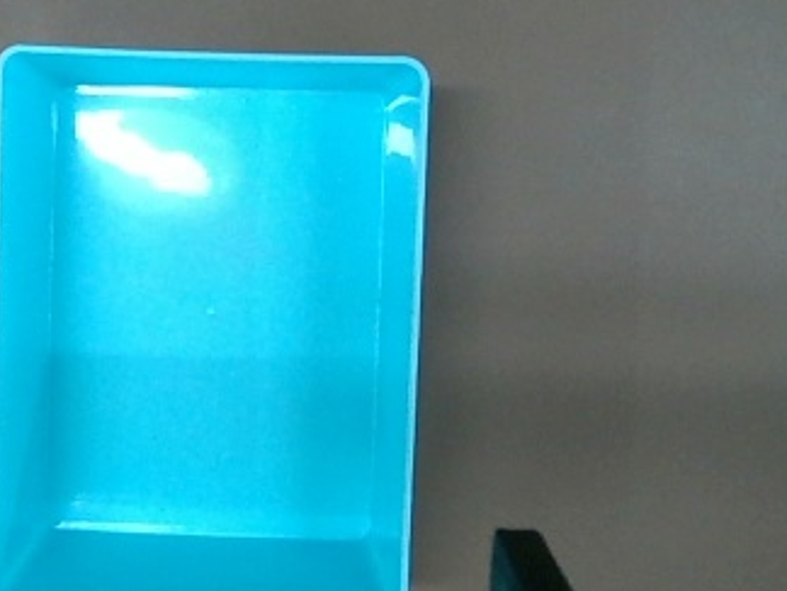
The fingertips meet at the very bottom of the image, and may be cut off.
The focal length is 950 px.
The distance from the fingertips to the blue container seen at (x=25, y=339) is seventeen inches.
